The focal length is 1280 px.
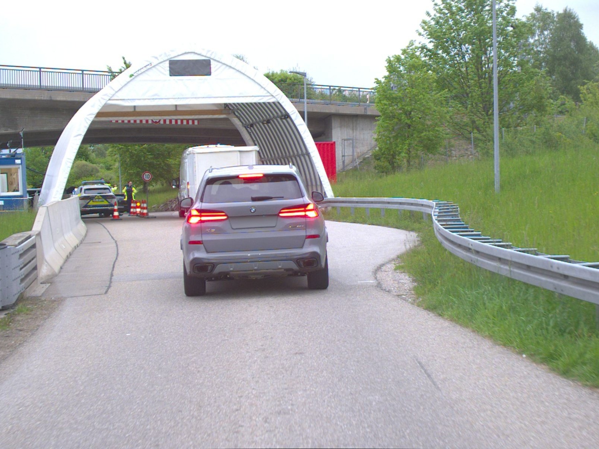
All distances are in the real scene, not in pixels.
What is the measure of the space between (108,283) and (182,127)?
52.6m

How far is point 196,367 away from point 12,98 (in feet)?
179

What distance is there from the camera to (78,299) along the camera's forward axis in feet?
60.5

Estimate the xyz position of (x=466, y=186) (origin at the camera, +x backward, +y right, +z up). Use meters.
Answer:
(-39.01, 5.08, 1.13)

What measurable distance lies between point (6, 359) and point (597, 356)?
588 centimetres

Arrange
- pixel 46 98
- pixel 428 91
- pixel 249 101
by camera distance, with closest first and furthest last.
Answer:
1. pixel 249 101
2. pixel 428 91
3. pixel 46 98

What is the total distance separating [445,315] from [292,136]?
132ft

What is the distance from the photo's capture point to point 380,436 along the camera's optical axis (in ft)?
25.6

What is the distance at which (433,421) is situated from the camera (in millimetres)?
8267

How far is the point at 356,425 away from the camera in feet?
26.9

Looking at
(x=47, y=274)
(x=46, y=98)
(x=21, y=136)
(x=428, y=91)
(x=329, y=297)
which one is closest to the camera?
(x=329, y=297)

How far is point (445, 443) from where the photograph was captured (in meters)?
7.55

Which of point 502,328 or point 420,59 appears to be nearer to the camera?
point 502,328

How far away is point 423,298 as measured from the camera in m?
16.9

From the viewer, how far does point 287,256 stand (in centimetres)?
1638

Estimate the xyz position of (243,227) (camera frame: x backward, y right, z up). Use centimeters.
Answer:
(-1634, -71, -4)

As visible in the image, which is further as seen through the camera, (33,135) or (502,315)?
(33,135)

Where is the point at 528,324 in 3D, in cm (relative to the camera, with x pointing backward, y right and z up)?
(-1169, 209, -91)

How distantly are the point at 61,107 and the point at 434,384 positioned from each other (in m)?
60.0

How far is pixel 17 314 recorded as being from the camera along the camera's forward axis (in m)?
17.1

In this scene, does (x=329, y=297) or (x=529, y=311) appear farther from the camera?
(x=329, y=297)

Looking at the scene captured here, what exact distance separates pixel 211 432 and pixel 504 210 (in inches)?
969

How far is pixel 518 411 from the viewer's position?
27.5ft
